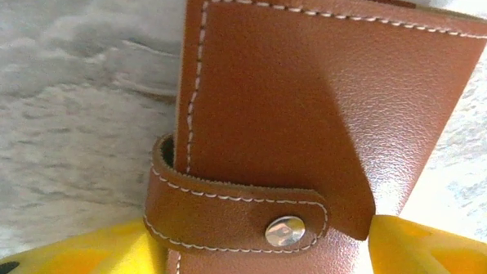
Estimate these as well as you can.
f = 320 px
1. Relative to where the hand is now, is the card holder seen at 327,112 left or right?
right
